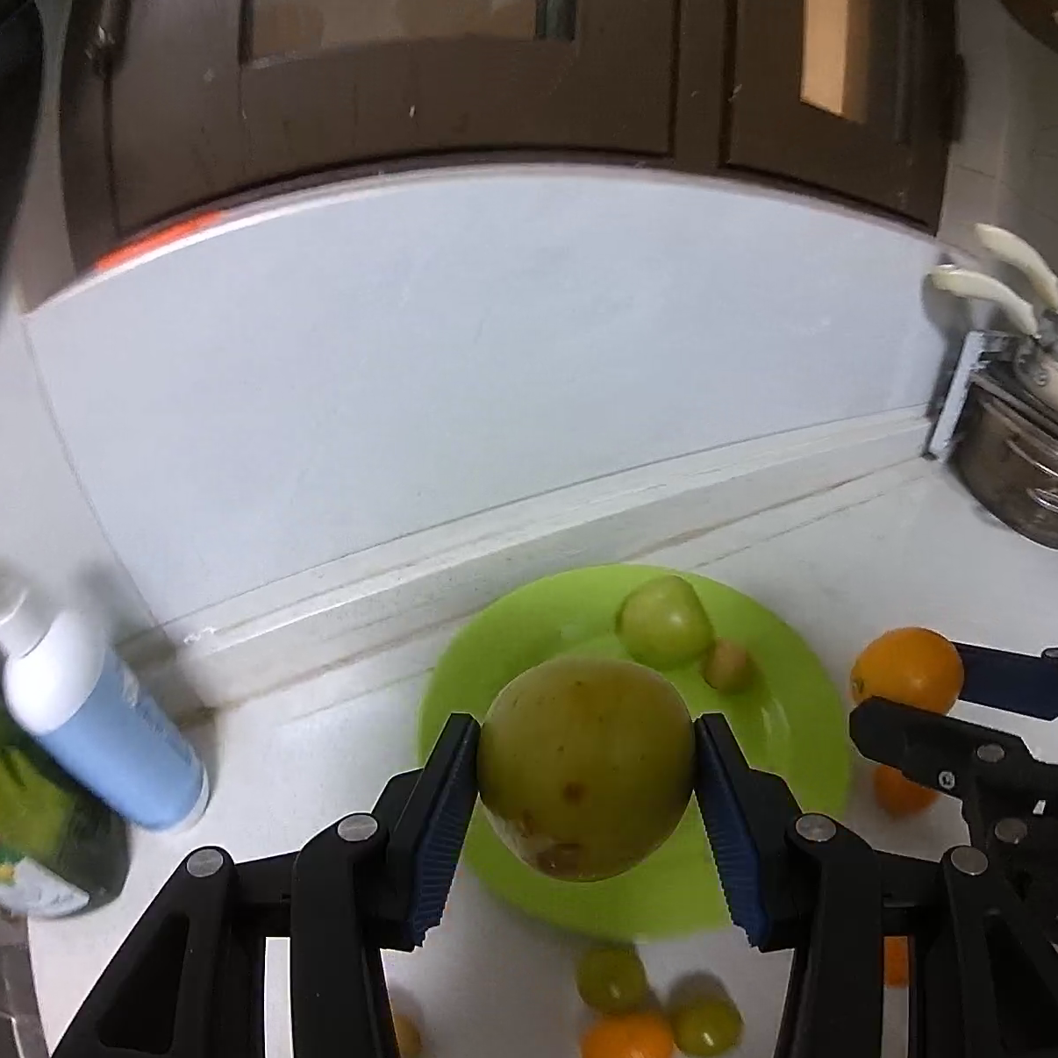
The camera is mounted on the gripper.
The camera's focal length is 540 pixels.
- When you look at this photo, can you tell me which of the two, the green plate or the green fruit near column 583, row 743, is positioned farther away from the camera that took it? Answer in JSON.
- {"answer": "green plate"}
- need width of the green fruit near column 583, row 743
[millimetres] Answer in JSON.
- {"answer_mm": 45}
- How distant is the green plate near column 789, row 723 from the green fruit near column 583, row 743, in millimetres? Answer in JSON.
- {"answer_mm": 207}
